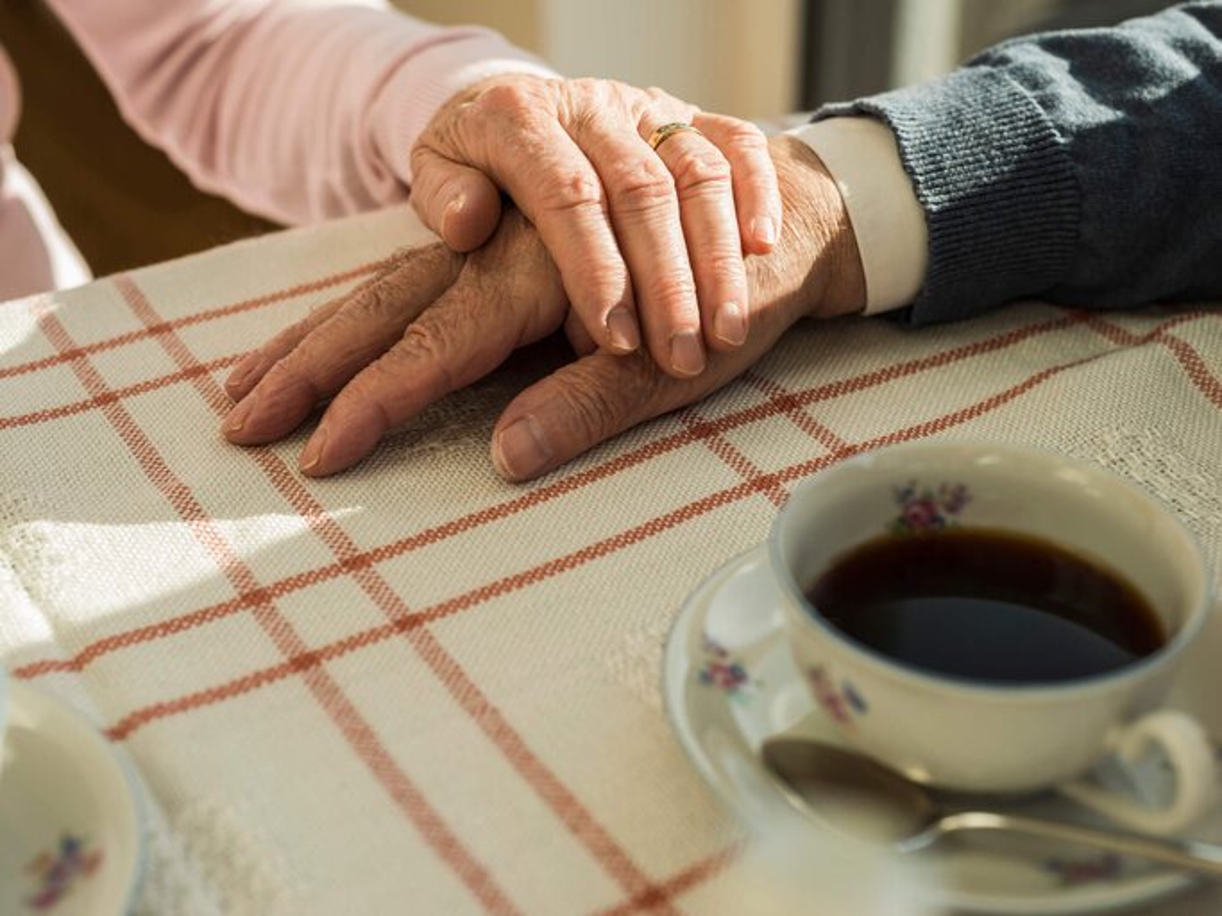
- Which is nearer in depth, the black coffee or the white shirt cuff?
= black coffee
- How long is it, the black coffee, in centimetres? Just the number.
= 7.8
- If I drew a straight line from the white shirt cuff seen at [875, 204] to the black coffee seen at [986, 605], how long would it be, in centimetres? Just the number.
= 20.0
